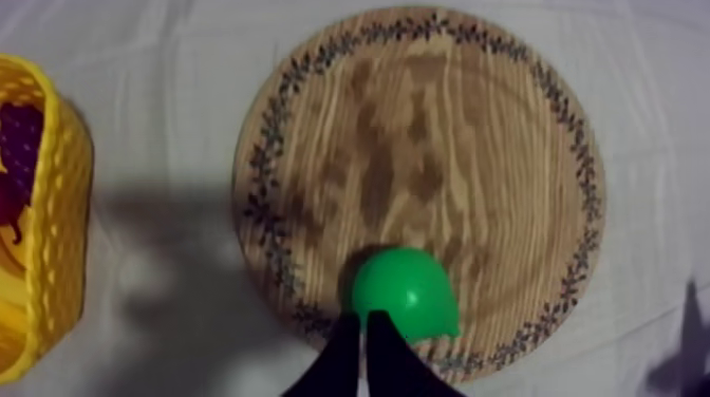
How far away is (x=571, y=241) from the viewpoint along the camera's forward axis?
0.897 feet

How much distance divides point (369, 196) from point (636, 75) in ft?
0.89

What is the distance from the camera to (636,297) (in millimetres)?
275

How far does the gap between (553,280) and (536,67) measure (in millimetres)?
163

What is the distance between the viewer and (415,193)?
0.27m

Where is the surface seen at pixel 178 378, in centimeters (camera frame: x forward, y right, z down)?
(25.5, -12.7, 12.7)

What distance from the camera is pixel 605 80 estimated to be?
0.950 ft

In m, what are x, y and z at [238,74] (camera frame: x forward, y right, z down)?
(0.272, -0.083, -0.090)

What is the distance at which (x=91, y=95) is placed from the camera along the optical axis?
0.868 ft

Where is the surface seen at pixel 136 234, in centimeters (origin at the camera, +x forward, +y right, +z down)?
(25.9, -15.4, 2.3)

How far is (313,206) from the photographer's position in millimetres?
265

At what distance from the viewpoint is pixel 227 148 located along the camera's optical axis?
0.878ft

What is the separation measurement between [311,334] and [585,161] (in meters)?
0.24

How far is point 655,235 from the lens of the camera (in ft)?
0.92

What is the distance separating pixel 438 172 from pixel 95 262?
25.8cm

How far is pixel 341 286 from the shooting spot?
26.2 centimetres

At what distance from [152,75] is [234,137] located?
0.279ft

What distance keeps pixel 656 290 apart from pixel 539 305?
129 mm
